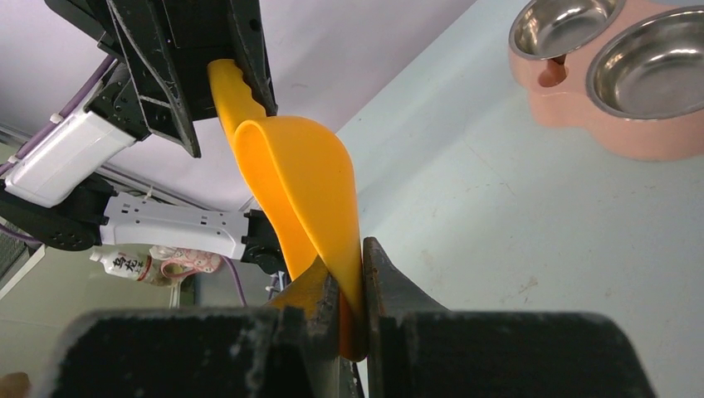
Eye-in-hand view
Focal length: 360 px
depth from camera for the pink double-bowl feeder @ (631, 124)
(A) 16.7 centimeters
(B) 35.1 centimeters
B
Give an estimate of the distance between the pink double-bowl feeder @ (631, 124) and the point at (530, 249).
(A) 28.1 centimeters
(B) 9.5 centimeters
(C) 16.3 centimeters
C
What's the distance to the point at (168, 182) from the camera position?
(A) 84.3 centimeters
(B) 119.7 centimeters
A
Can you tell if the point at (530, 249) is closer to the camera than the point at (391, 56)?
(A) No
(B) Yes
B
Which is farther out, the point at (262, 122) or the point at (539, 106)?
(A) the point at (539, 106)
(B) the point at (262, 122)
A
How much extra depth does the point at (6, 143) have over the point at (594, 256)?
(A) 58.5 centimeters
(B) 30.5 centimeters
B
